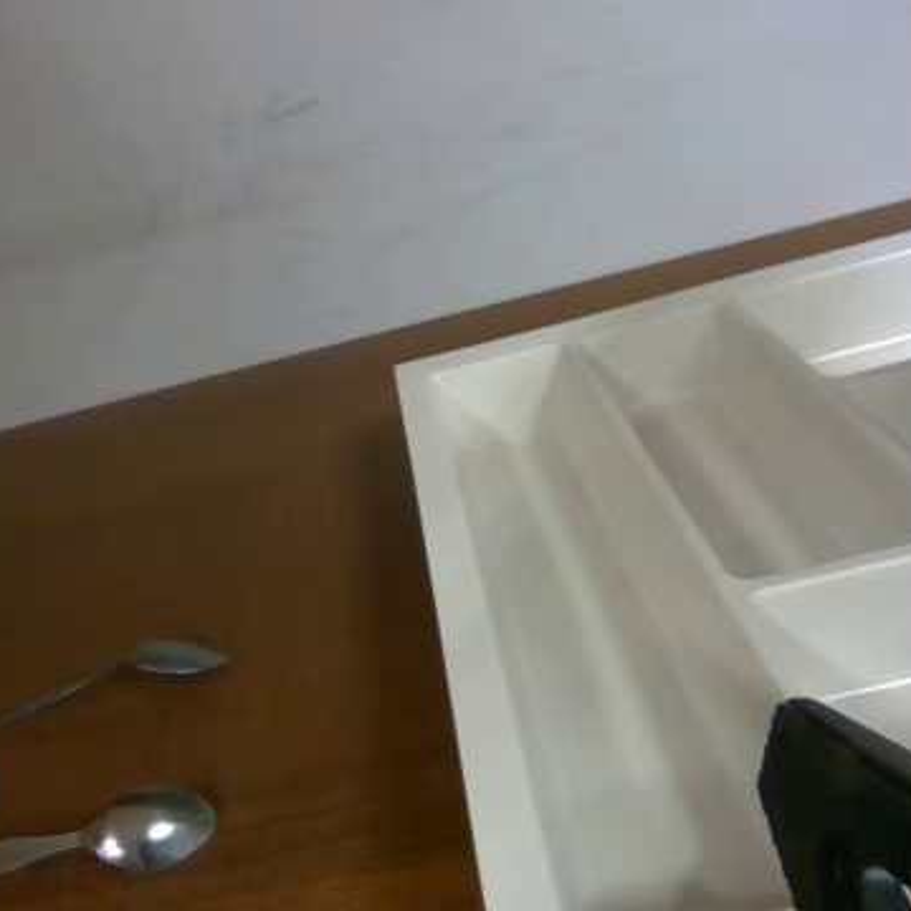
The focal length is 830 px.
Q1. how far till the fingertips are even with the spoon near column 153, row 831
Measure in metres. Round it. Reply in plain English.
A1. The forward distance from the fingertips along the gripper's pointing direction to the spoon near column 153, row 831 is 0.12 m.

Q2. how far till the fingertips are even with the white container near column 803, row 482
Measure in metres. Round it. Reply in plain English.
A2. The forward distance from the fingertips along the gripper's pointing direction to the white container near column 803, row 482 is 0.24 m.

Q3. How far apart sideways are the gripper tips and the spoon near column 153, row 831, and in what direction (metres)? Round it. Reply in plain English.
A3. The lateral shift required before the jaws line up with the spoon near column 153, row 831 is 0.08 m to the left.

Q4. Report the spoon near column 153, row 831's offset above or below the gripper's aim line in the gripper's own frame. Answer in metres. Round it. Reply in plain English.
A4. The gripper's vertical error to the spoon near column 153, row 831, expressed in its own frame, is 0.17 m down.

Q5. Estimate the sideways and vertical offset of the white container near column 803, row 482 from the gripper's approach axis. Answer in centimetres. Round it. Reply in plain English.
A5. The in-plane displacement from the gripper axis to the white container near column 803, row 482 amounts to 18 cm to the right and 9 cm down.

